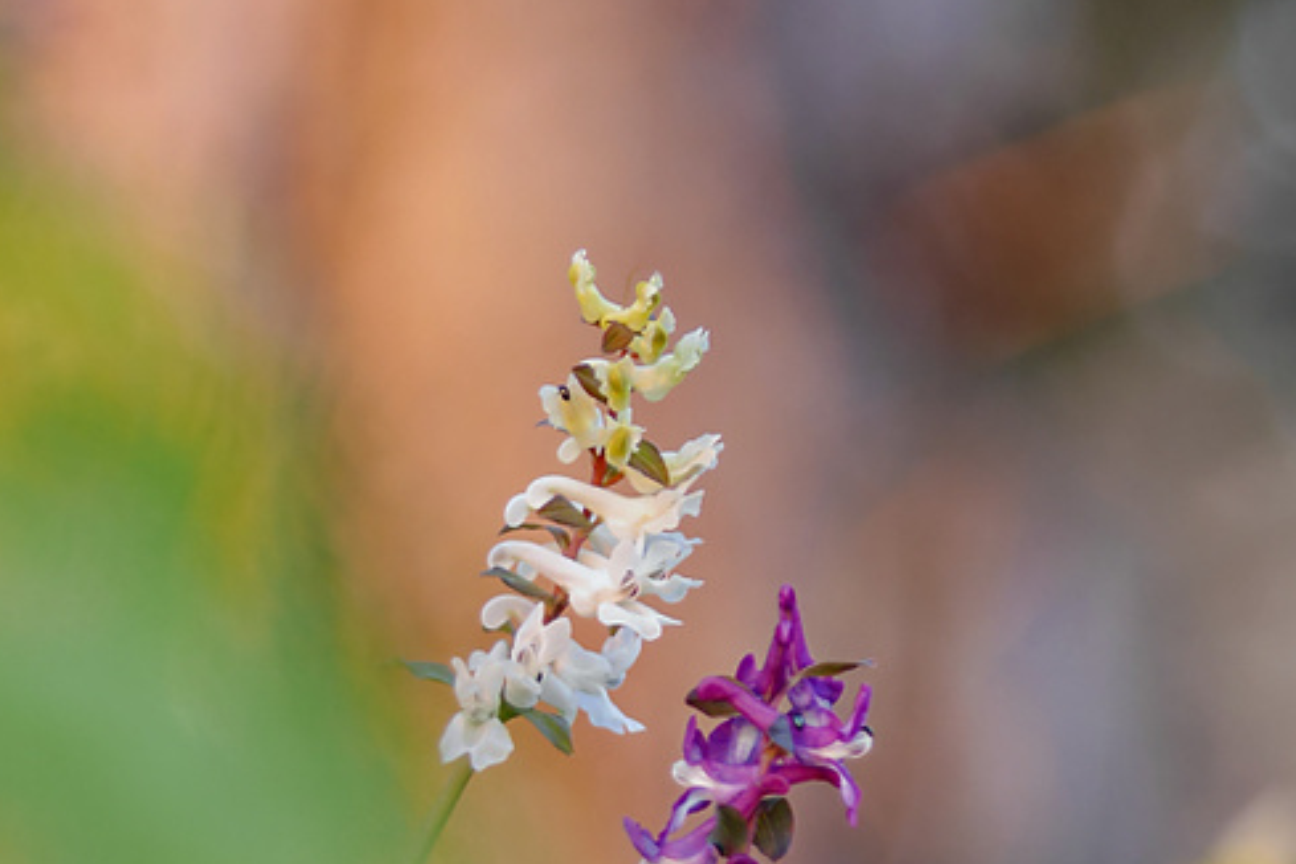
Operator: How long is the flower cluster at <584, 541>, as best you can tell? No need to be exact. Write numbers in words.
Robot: six centimetres
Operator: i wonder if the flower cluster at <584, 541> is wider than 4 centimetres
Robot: no
